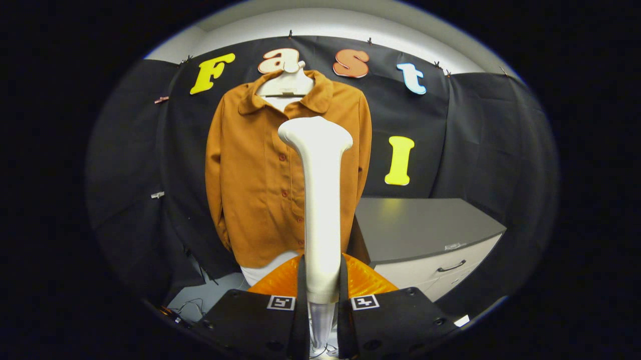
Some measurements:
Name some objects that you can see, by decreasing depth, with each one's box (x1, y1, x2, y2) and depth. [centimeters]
1. yellow letter: [385, 136, 415, 186]; 82.5 cm
2. white mannequin torso: [241, 251, 299, 286]; 42.8 cm
3. white mannequin torso: [256, 61, 314, 112]; 34.3 cm

